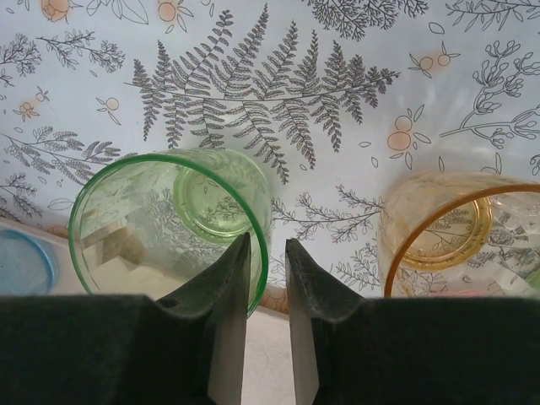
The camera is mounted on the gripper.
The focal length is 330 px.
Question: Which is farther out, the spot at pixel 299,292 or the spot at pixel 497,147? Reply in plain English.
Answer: The farther one is the spot at pixel 497,147.

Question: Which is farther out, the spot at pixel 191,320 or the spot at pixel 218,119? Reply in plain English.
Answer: The farther one is the spot at pixel 218,119.

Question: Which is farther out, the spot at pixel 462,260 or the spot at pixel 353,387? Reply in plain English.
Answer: The farther one is the spot at pixel 462,260.

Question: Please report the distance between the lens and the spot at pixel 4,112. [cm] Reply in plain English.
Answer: Its depth is about 22.7cm.

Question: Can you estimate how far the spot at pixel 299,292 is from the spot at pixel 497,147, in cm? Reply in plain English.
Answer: 16.2cm

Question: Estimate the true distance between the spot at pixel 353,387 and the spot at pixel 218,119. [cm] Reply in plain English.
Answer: roughly 18.2cm

